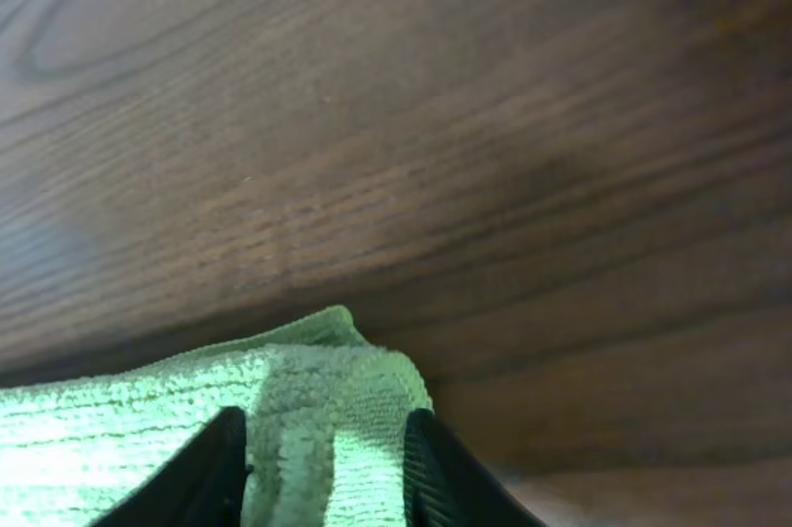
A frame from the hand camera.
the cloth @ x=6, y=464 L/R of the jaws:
left
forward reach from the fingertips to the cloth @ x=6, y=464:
5 centimetres
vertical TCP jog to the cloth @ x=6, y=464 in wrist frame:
down by 6 centimetres
